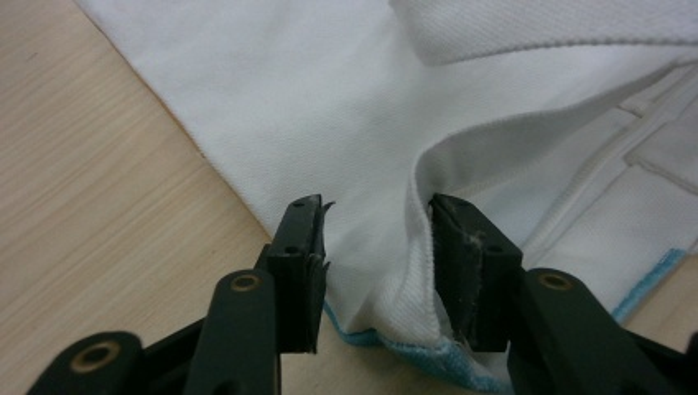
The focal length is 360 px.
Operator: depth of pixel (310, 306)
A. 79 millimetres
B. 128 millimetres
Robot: A
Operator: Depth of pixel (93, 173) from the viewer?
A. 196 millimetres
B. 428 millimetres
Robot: A
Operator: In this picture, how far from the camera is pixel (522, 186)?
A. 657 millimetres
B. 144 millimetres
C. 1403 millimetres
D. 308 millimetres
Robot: B
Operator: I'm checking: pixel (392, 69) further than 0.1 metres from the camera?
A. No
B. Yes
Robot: B
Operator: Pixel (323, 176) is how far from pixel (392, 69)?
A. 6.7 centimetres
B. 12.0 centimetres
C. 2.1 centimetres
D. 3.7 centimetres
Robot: A
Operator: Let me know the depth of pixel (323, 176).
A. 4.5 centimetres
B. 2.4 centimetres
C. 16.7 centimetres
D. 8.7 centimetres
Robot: C
